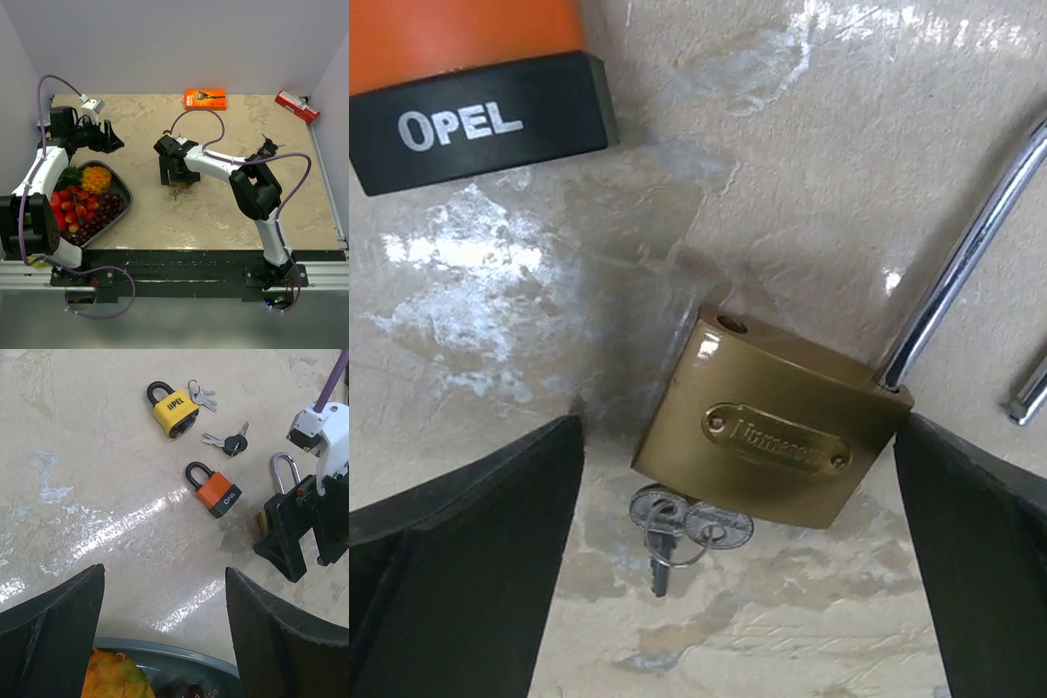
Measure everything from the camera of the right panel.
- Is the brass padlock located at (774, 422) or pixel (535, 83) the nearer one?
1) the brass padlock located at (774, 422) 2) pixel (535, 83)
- 2
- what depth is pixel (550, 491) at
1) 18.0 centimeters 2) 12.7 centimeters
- 2
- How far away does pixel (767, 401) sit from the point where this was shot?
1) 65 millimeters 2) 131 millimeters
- 2
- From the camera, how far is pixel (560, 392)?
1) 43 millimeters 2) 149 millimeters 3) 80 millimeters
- 2
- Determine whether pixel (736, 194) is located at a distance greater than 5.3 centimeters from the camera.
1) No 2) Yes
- 2
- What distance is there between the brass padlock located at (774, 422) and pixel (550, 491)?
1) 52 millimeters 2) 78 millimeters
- 1
